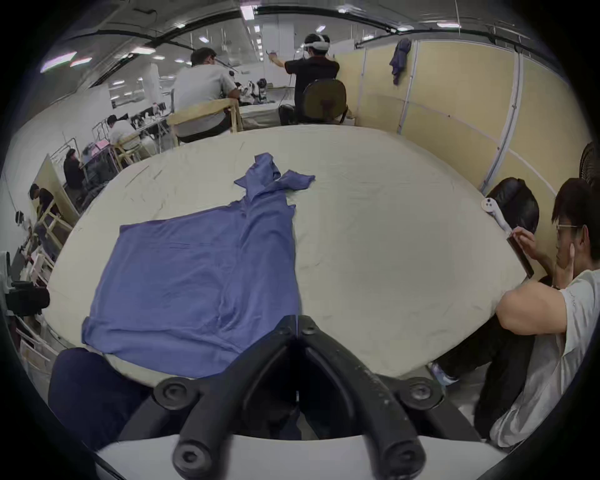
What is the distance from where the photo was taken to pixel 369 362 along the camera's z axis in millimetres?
188

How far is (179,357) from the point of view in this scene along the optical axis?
0.587 ft

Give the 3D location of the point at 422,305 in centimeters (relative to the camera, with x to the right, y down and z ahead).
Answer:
(19.8, 10.6, 23.2)

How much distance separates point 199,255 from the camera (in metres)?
0.30

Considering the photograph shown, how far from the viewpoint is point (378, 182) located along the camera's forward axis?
46.9cm

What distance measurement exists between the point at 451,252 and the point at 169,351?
55.8 cm

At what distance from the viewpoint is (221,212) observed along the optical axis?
379 mm

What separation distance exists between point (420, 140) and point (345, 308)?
62.40 inches

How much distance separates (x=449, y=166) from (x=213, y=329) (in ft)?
3.71

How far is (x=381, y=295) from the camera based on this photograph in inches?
9.84

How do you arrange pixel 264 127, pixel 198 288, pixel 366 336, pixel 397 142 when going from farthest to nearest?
1. pixel 264 127
2. pixel 397 142
3. pixel 198 288
4. pixel 366 336

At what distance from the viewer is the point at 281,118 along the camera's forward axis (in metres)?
1.59

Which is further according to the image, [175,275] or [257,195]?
[257,195]

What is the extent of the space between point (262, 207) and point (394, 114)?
1814mm

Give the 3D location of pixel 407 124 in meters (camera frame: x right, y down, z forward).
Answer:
(0.973, -1.047, 1.192)

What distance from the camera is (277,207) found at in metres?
0.38

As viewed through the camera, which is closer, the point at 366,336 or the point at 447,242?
the point at 366,336

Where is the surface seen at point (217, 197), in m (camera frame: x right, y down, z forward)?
(-0.216, -0.113, 0.424)

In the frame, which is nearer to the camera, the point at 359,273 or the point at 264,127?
the point at 359,273

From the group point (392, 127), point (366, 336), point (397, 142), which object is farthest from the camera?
point (392, 127)

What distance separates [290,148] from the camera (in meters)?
0.64

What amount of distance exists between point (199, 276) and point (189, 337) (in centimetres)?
10.7

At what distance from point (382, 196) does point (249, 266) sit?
14.16 inches
